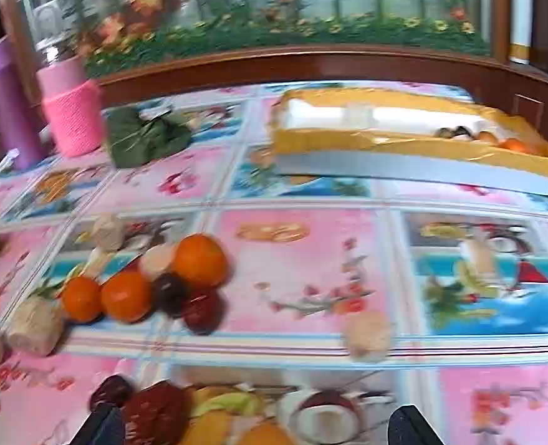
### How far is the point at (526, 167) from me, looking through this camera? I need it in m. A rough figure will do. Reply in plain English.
The z-distance from the camera to the point at (526, 167) is 0.31 m.

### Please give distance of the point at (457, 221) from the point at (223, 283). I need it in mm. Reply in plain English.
The distance separating the point at (457, 221) and the point at (223, 283) is roughly 192 mm.

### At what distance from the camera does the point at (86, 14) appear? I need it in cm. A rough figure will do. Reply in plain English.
In camera coordinates, the point at (86, 14) has a depth of 121 cm.

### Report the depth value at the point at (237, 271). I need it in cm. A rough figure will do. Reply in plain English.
The point at (237, 271) sits 26 cm from the camera.

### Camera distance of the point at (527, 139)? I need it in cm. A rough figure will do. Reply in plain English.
Seen from the camera, the point at (527, 139) lies at a depth of 37 cm.

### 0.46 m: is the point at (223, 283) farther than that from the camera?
no

